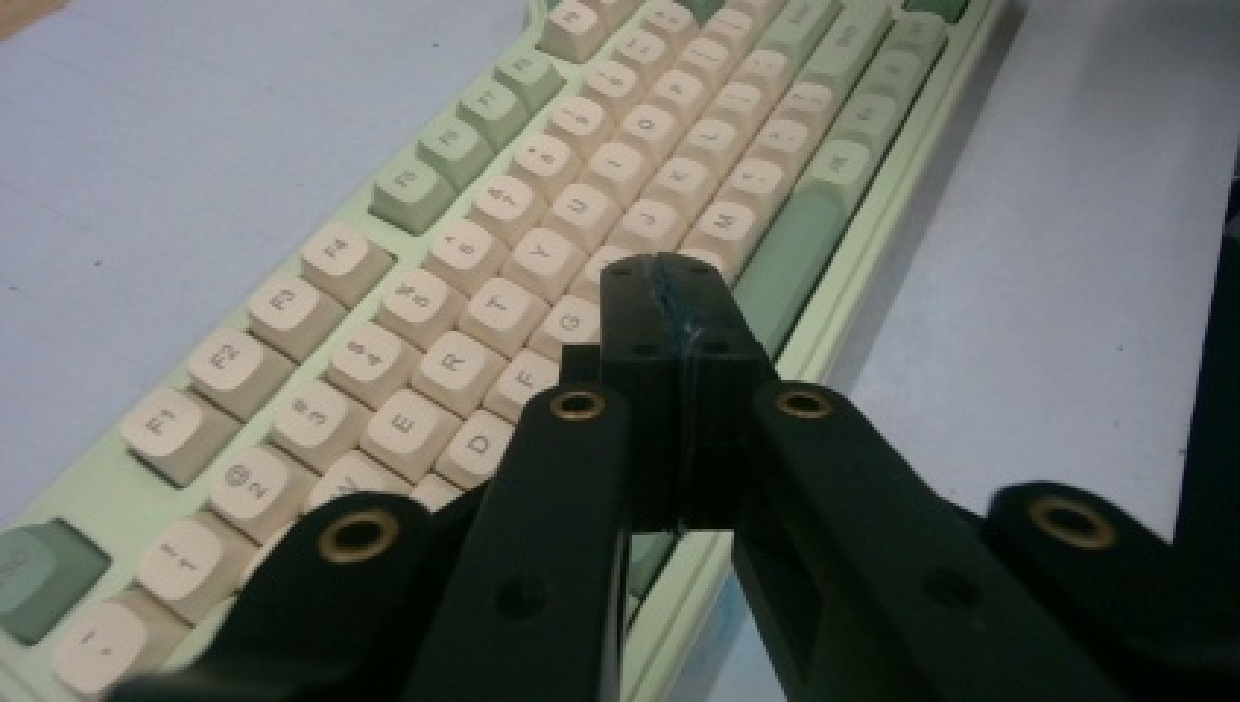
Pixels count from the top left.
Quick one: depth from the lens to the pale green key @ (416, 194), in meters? 0.176 meters.
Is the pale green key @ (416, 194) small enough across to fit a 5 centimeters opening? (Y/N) Y.
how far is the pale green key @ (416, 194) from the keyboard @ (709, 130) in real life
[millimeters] 87 millimeters.
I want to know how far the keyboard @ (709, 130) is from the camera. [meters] 0.190 meters.
